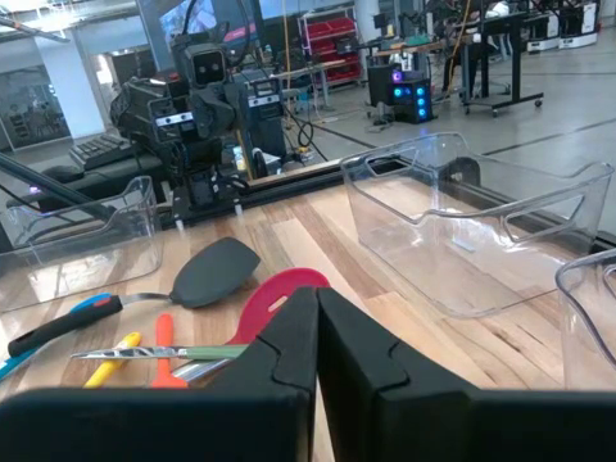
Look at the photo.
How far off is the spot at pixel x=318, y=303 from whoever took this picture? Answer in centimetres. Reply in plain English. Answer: The spot at pixel x=318, y=303 appears at a camera distance of 9.1 centimetres.
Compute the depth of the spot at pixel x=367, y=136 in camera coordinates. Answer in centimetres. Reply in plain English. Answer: In camera coordinates, the spot at pixel x=367, y=136 has a depth of 445.8 centimetres.
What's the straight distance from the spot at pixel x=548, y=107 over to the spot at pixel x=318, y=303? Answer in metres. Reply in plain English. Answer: Between the spot at pixel x=548, y=107 and the spot at pixel x=318, y=303, the distance is 5.022 metres.
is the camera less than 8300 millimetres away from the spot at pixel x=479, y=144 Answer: yes
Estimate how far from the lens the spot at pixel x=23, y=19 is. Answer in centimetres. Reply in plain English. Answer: The distance between the lens and the spot at pixel x=23, y=19 is 368.6 centimetres.
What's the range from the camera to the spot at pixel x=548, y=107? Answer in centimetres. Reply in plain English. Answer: The spot at pixel x=548, y=107 is at a depth of 432.6 centimetres.
